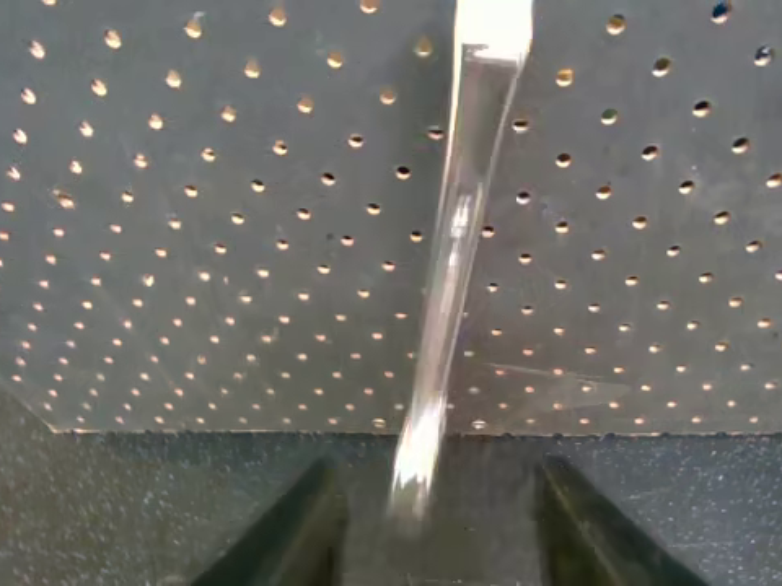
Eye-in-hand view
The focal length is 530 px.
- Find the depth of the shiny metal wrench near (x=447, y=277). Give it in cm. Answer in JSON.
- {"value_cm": 20.5}
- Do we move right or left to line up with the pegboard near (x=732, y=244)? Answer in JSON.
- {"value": "right"}
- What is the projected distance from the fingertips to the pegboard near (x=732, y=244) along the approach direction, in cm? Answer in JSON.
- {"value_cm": 10.7}
